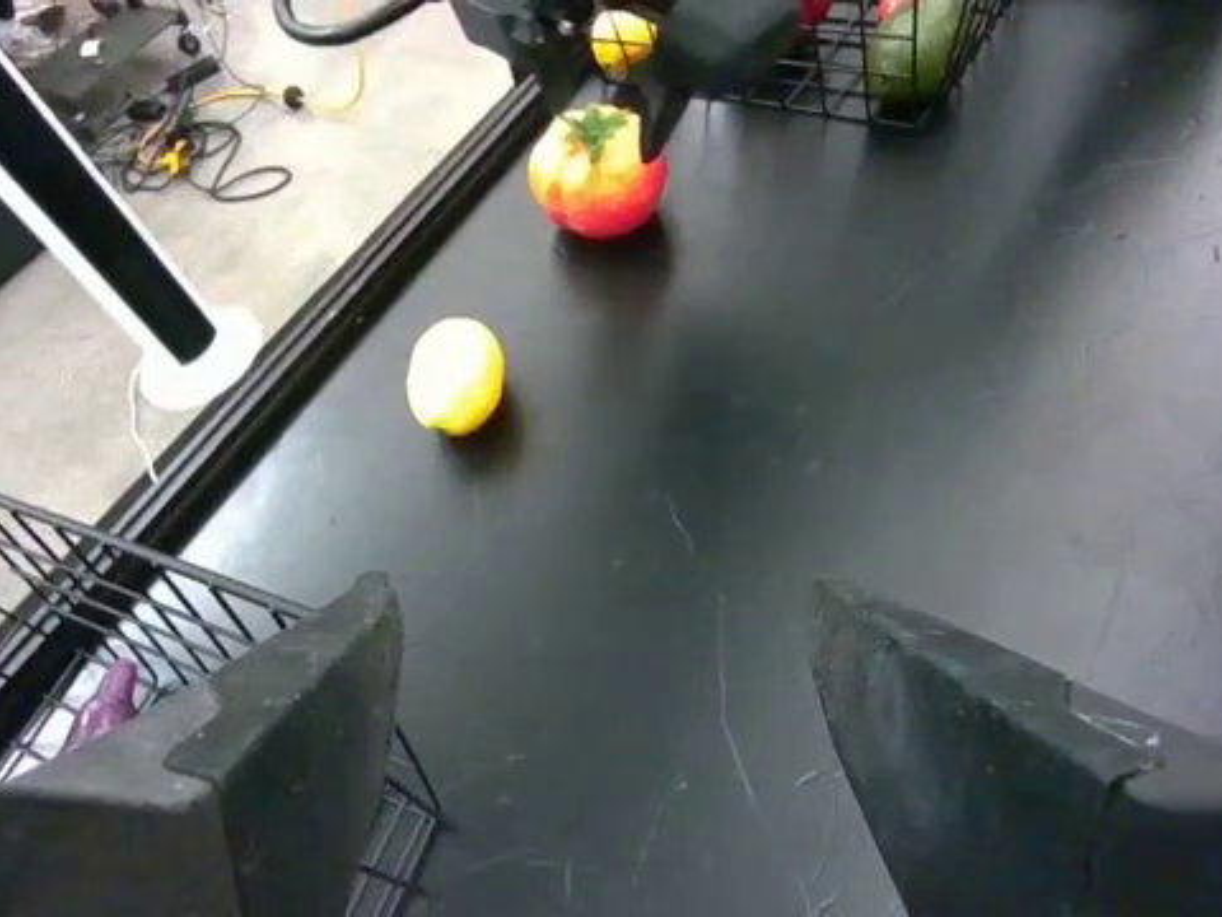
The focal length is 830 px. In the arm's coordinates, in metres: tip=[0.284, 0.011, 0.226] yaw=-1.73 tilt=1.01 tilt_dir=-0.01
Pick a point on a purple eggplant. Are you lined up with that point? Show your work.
Purple eggplant: at (110, 699)
Where the gripper would land if lowered vertically: (711, 902)
Offset right in the picture ≈ -0.267 m
Offset up in the picture ≈ 0.092 m
Picture right, in the arm's axes = (cos(yaw), sin(yaw)) = (cos(-1.73), sin(-1.73)) = (-0.159, -0.987)
Picture up, in the arm's axes = (-sin(yaw), cos(yaw)) = (0.987, -0.159)
Move = offset right × picture right + offset up × picture up = -0.267 × (-0.159, -0.987) + 0.092 × (0.987, -0.159) = (0.133, 0.249) m
Goal = tip + move = (0.284, 0.011) + (0.133, 0.249) = (0.417, 0.260) m
Distance to move = √(0.133² + 0.249²) = 0.282 m
Lined up (within 0.02 m)? 0.282 ≥ 0.02, so no
